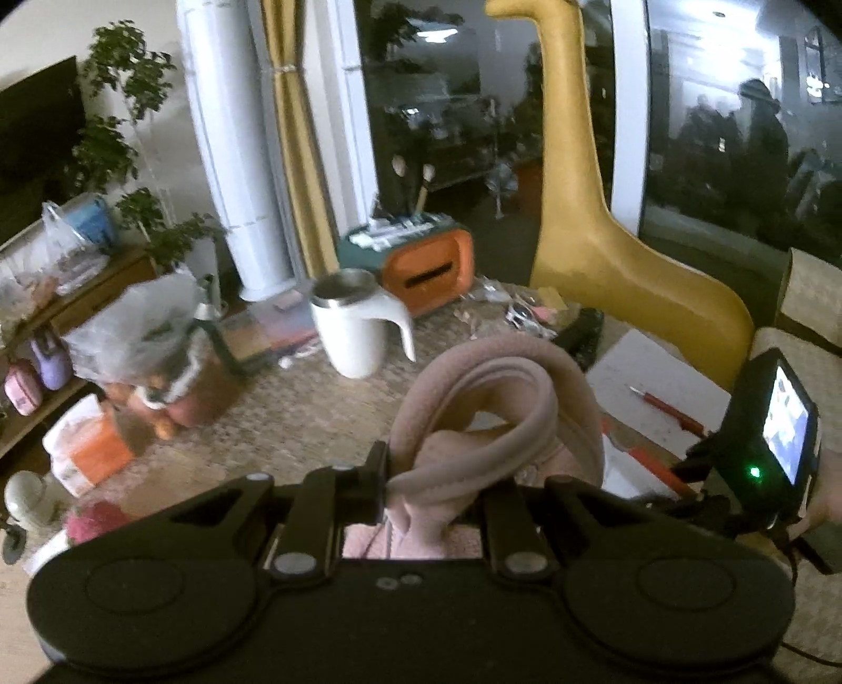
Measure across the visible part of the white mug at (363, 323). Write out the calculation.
True size ≈ 14.8 cm
Opposite edges: (345, 269), (378, 367)
Size in the image = √((378 - 345)² + (367 - 269)²) = 103 px
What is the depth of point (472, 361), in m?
0.117
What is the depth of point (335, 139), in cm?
149.1
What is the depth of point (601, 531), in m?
0.065
